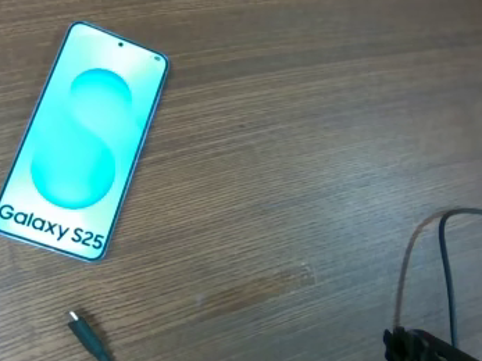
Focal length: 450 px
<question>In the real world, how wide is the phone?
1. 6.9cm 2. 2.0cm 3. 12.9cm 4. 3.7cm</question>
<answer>1</answer>
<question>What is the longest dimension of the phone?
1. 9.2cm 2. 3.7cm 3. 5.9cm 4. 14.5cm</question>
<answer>4</answer>
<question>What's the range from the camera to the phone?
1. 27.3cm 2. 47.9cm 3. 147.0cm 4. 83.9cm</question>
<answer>1</answer>
